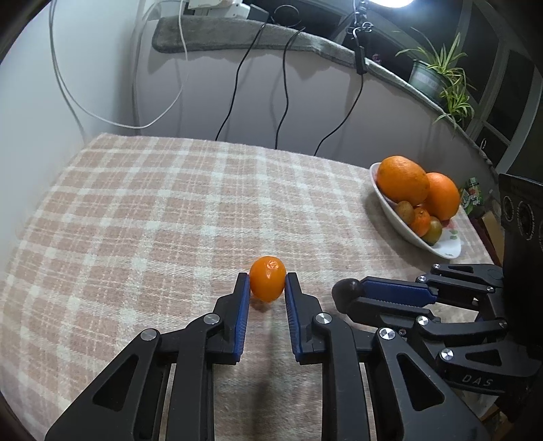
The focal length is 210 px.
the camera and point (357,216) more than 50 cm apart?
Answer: no
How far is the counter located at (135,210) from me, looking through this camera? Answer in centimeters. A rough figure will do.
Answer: Looks like 16 cm.
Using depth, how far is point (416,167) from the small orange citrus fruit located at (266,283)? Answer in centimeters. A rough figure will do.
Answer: Approximately 22 cm.
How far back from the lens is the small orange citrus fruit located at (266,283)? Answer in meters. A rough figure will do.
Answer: 0.12 m from the camera.
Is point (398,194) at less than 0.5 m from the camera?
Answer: yes
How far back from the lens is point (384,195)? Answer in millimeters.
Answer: It's roughly 225 mm from the lens.
